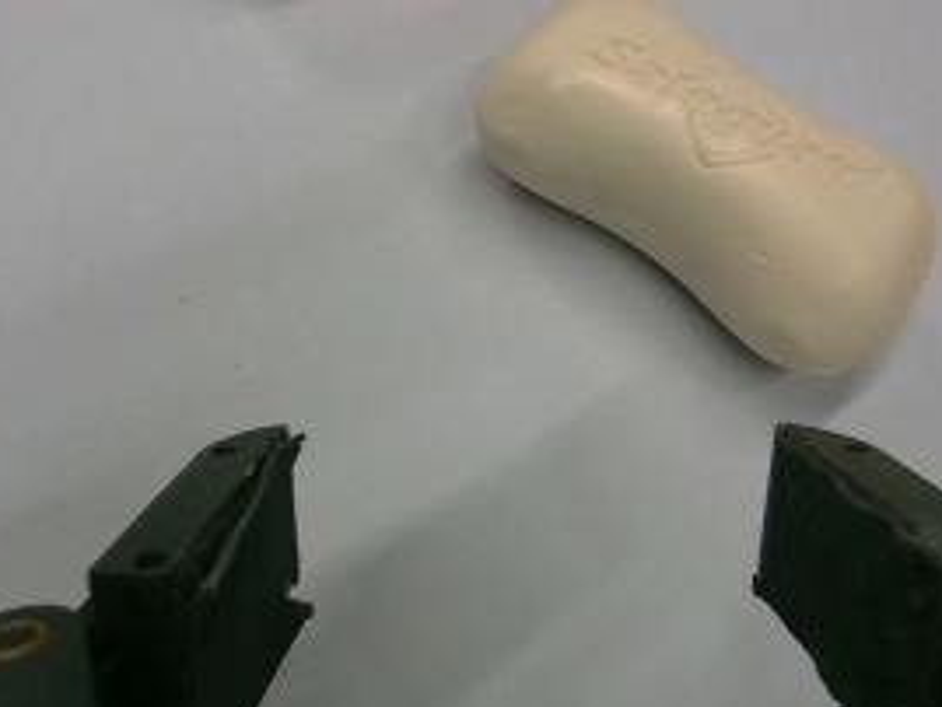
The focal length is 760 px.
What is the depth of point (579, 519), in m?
0.138
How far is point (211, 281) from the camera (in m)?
0.144
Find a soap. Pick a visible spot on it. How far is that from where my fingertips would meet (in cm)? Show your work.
Where the fingertips would meet: pixel (537, 470), depth ~ 11.4 cm
Soap: pixel (709, 173), depth ~ 14.1 cm
Forward = object depth - fingertip depth = 14.1 - 11.4 = 2.7 cm
Right of the fingertips ~ 3.4 cm
Down from the fingertips ~ -5.4 cm
Total distance = sqrt(forward**2 + right**2 + down**2) = sqrt(2.7**2 + 3.4**2 + (-5.4)**2) = 6.9 cm
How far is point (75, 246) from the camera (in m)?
0.142
